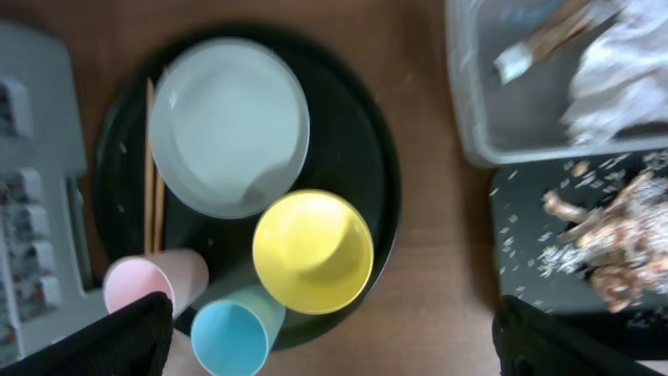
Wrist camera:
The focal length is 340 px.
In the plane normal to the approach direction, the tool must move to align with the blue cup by 10.3 cm left and 21.4 cm down.
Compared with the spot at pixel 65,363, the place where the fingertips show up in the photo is higher.
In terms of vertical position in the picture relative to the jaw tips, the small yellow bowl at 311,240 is further up.
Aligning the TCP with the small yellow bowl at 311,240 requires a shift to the left.
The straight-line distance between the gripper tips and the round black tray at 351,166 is 27.4 cm.
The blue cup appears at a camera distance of 36.5 cm.
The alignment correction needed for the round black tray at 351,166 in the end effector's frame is 2.0 cm right and 5.8 cm down.
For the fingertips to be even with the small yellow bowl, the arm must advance 24.4 cm.
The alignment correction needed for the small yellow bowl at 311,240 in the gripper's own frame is 2.3 cm left and 13.7 cm down.
